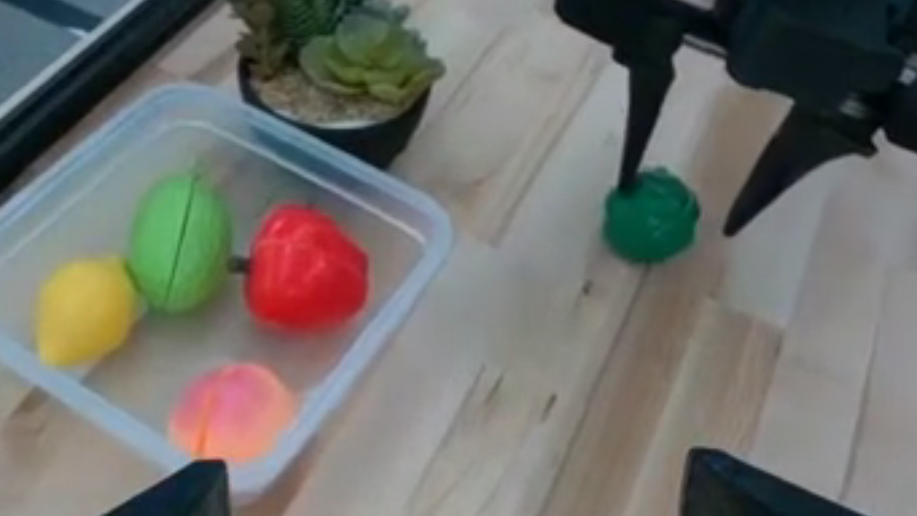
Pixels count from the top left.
Q: Pushing it toward the image centre, which direction does the green fruit at (181, 229) go: right or left?
A: Right
Q: If the lemon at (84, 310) must leave the photo by the nearest side, which way does it travel, left or right?
A: Left
Q: Taking the top-left corner as the origin, which would have the maximum y pixel coordinate, the lemon or the green fruit at (181, 229)?
A: The lemon
Q: If every pixel's y were replaced by height minus y, which side would the lemon land on, left or right?
A: Left
